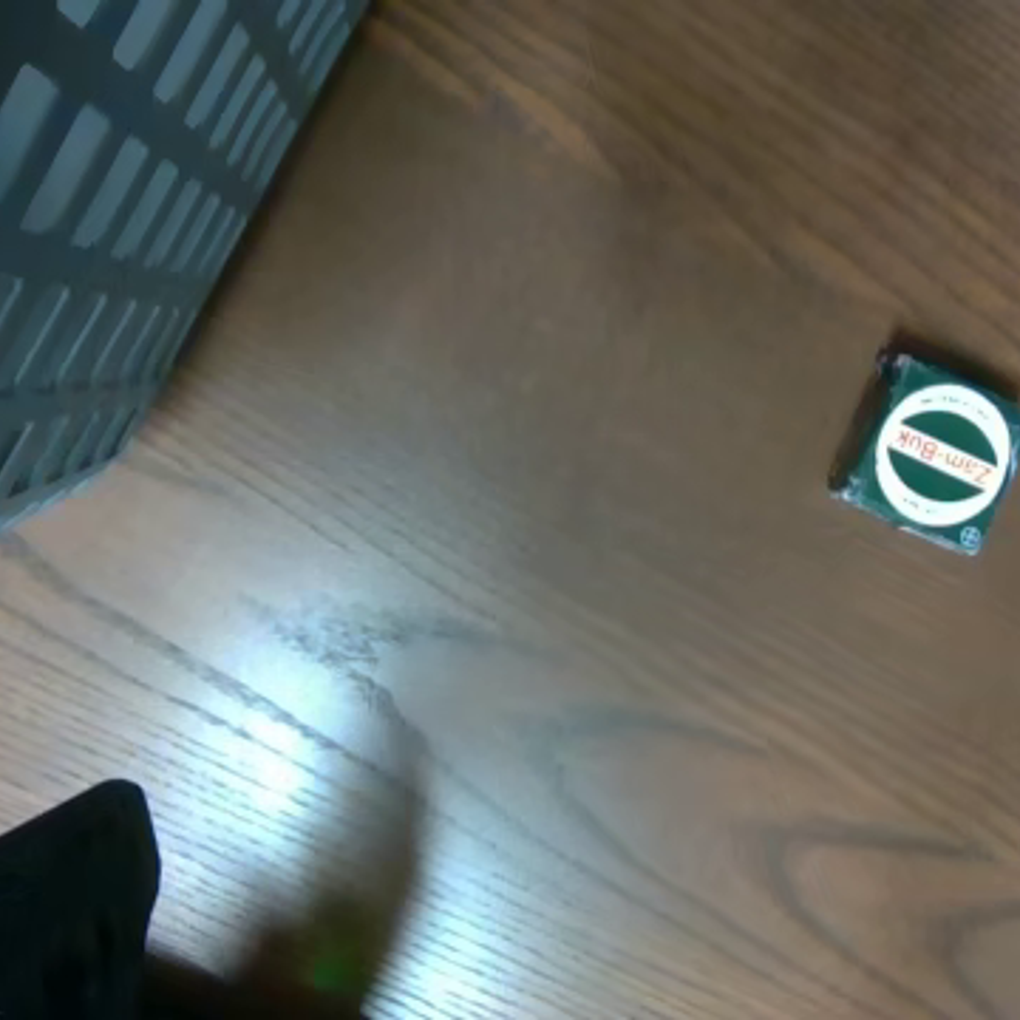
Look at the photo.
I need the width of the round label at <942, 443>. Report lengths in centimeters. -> 5.4
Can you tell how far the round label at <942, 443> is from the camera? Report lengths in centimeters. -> 36.2
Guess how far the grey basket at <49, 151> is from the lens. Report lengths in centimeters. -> 17.3
